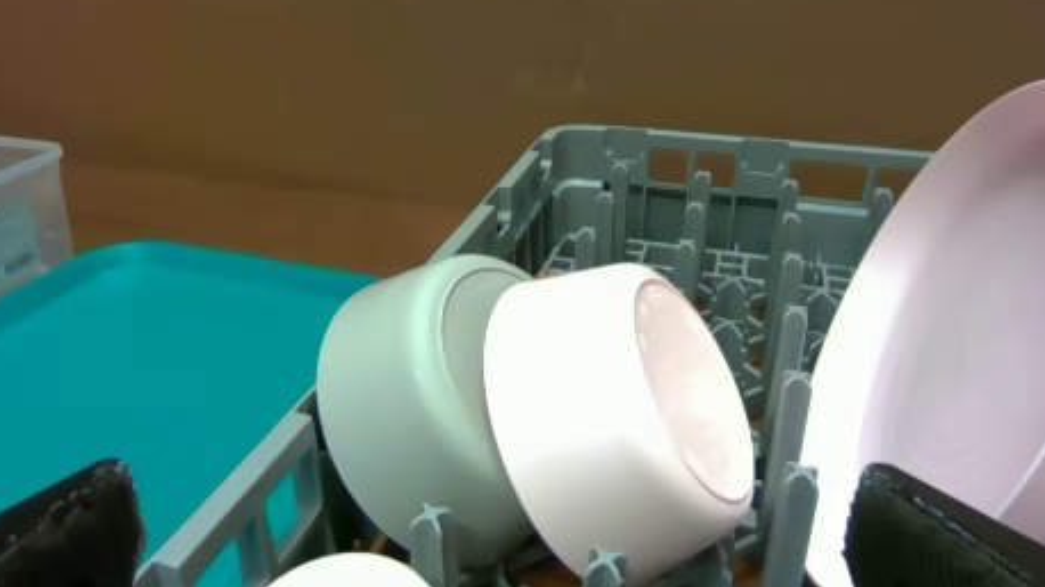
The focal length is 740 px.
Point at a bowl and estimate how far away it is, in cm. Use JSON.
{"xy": [617, 412], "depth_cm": 22.7}
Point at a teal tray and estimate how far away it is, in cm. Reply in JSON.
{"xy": [135, 362], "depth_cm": 45.2}
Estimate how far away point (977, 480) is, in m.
0.243
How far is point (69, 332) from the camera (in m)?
0.485
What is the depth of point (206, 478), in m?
0.360
